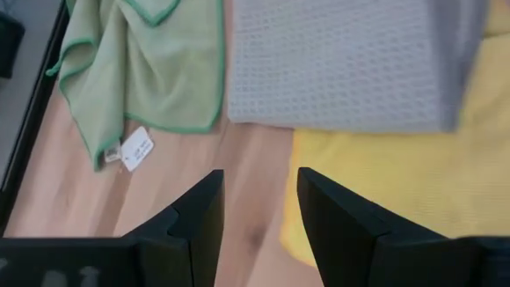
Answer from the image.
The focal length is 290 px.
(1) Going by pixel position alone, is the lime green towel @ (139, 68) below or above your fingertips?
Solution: above
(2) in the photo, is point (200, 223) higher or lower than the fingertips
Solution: lower
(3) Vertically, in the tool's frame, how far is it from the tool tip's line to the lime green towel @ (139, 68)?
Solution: up: 1.1 cm
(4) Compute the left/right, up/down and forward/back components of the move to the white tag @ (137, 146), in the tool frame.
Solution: left: 12.5 cm, down: 7.7 cm and forward: 21.5 cm
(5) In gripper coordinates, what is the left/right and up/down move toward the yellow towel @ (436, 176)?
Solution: right: 13.1 cm and down: 4.1 cm
